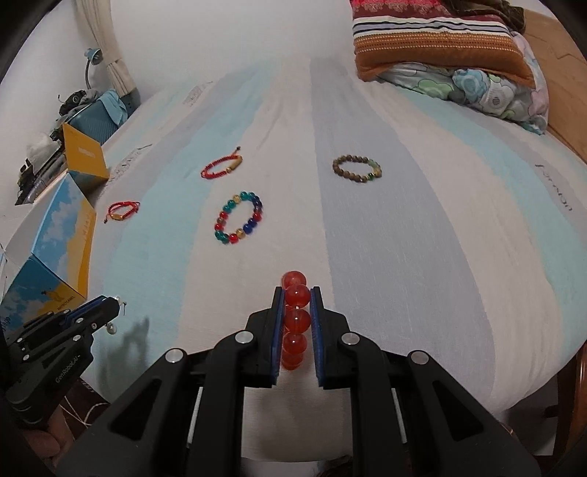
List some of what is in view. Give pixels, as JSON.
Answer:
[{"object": "cluttered bedside stand", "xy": [91, 106]}, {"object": "red bead bracelet", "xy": [296, 319]}]

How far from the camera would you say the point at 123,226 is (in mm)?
281

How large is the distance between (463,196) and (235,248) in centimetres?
29.5

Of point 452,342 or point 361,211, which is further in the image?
point 361,211

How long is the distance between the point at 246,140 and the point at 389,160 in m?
0.264

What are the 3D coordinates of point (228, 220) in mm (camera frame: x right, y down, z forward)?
(-84, -22, 256)

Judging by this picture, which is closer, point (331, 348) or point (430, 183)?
point (331, 348)

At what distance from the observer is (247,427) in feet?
0.424

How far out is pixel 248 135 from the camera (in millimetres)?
415

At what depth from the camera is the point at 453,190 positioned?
0.249 metres

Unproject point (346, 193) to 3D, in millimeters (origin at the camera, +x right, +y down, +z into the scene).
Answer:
(56, -55, 264)

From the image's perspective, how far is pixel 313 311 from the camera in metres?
0.098

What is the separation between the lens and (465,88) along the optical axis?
0.446 m

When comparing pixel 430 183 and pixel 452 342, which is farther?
pixel 430 183

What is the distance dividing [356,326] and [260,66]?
118.8 centimetres

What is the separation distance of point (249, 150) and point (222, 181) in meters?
0.092

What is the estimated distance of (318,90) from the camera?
23.63 inches

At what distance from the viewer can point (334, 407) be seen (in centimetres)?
13.4
